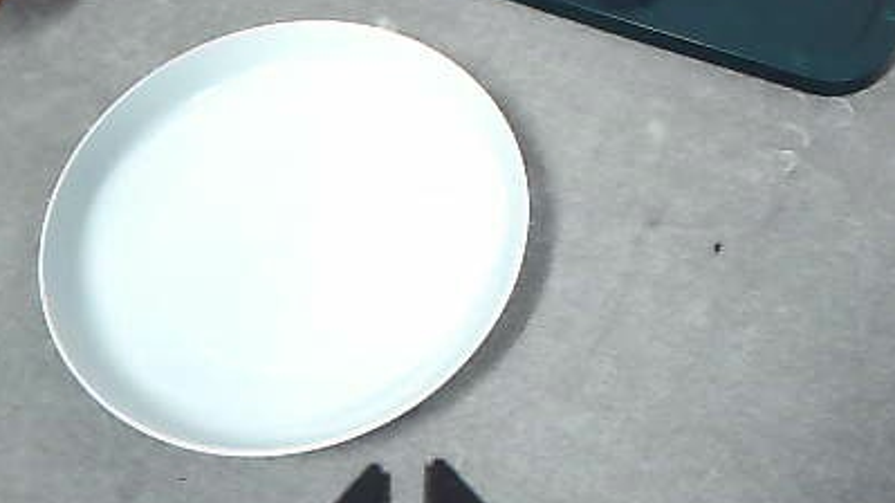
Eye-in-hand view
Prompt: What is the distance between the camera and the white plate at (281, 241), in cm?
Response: 38.8 cm or so.

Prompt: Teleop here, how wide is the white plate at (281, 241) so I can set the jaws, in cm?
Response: Looks like 18.5 cm.

